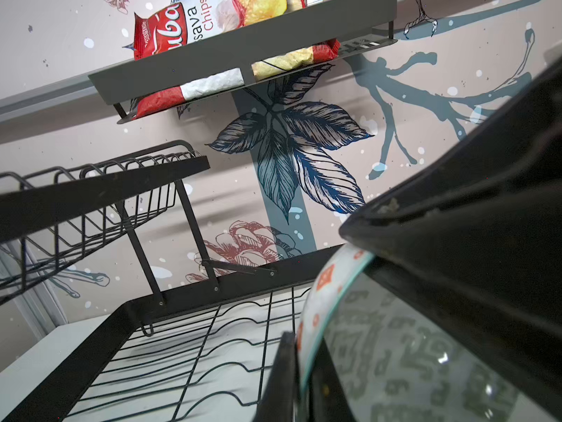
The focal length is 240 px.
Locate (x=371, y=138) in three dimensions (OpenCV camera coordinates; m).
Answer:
(0.186, -0.137, 0.463)

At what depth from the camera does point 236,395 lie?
254mm

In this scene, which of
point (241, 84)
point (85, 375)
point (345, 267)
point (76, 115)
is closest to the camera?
point (345, 267)

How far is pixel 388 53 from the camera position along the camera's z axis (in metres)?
0.420

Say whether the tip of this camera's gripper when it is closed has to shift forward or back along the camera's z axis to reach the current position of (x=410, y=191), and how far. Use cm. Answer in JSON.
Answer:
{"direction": "back", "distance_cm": 2.5}

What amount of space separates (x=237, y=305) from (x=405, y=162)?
1.343 feet

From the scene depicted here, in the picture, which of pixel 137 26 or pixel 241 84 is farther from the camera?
pixel 137 26

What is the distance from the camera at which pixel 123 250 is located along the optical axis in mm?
570

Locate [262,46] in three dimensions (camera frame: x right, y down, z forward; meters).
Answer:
(-0.021, -0.187, 0.288)

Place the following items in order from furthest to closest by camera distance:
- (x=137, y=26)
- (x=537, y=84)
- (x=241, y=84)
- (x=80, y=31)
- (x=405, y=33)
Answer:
(x=80, y=31) → (x=405, y=33) → (x=137, y=26) → (x=241, y=84) → (x=537, y=84)

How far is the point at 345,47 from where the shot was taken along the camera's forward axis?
293mm

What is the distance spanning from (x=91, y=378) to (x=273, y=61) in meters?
0.456

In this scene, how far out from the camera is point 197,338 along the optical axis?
1.164 feet

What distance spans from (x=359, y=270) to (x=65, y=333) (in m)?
0.696

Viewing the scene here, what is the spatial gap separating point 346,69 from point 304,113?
0.354ft

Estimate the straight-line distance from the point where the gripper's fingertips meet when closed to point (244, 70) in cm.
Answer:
30.4

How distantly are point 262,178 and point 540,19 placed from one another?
1.875ft

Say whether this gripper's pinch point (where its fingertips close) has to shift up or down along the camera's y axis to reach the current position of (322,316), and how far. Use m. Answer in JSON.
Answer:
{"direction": "up", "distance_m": 0.019}

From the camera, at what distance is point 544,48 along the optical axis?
38.2 cm

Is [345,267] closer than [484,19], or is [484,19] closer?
[345,267]

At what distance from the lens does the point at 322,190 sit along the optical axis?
499 millimetres

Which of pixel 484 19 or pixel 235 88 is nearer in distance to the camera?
pixel 235 88

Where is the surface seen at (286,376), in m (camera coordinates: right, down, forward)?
(0.002, 0.045, 0.070)

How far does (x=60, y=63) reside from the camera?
0.474 meters

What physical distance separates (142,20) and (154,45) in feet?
0.237

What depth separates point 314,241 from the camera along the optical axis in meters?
0.526

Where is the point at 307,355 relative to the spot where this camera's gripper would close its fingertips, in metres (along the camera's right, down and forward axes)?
(0.001, -0.007, -0.021)
